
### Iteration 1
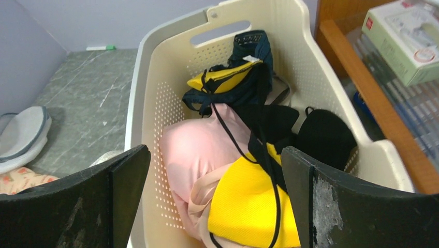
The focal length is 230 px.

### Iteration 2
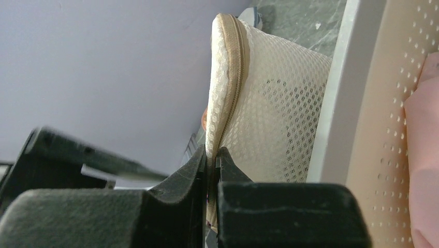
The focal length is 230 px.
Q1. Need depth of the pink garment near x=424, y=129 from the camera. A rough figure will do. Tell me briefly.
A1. The depth is 13 centimeters.

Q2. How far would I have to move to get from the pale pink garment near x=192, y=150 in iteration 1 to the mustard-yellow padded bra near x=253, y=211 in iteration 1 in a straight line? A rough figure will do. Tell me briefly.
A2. My estimate is 12 centimeters.

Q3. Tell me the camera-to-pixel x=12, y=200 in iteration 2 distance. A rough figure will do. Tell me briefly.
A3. Maybe 18 centimeters.

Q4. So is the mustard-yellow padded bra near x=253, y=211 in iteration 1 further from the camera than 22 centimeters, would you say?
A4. yep

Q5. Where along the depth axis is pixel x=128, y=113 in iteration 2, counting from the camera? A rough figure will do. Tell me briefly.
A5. Roughly 71 centimeters.

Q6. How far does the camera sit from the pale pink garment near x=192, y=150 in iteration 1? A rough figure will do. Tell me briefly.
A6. Its depth is about 31 centimeters.

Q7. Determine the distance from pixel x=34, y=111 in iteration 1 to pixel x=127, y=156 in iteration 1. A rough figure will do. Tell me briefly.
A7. I'd say 68 centimeters.

